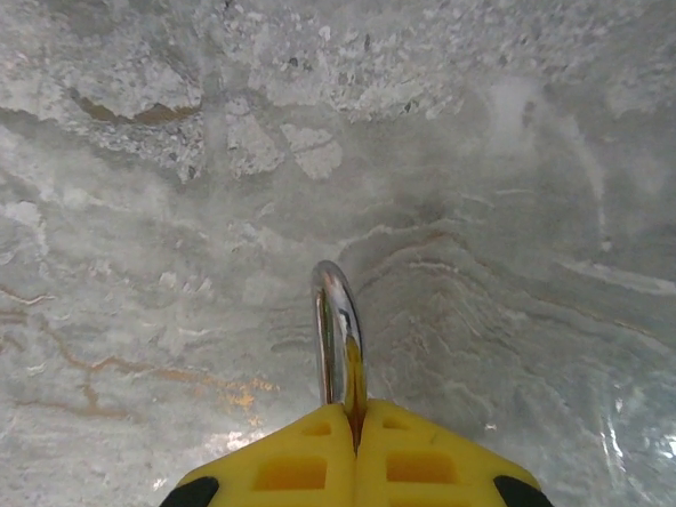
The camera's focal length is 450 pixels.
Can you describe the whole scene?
A gripper with yellow fingers reaches in from the bottom of the view, with a shiny curved metal piece at its tips. Behind it is a mottled grey, stone-like surface with pale patches, wavy lines and some brownish streaks.
Check whether the distance from the camera to the point @ column 324, row 329 exceeds 0.08 m. (Y/N)
Y
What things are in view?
A yellow two-fingered gripper, a shiny curved metal piece and a grey stone-like surface are in view.
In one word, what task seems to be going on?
Grasping
